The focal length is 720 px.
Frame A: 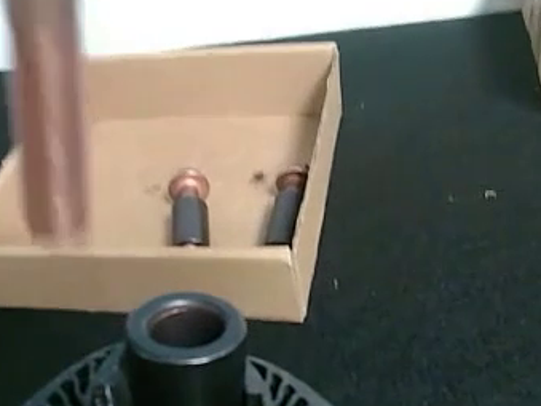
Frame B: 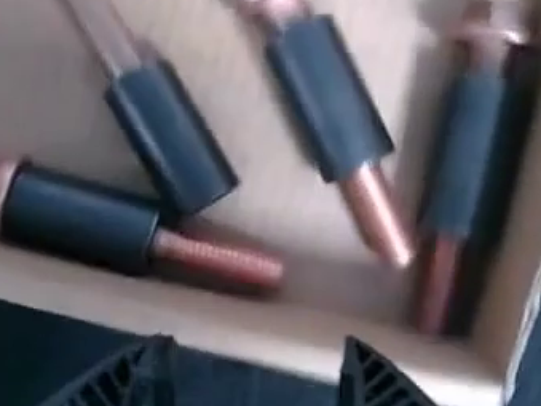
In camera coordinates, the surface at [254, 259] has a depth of 18.2 centimetres.
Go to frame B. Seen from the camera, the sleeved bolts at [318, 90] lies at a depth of 17.8 centimetres.
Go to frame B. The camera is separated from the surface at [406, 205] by 18.6 centimetres.
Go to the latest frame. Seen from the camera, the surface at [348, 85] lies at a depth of 17.9 centimetres.
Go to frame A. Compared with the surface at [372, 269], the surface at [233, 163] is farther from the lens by 6.2 centimetres.
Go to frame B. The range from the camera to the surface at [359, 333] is 17.6 centimetres.
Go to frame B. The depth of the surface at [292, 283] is 18.7 centimetres.
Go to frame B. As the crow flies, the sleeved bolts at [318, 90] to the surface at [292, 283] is 4.9 centimetres.
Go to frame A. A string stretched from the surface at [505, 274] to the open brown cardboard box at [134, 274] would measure 15.8 centimetres.
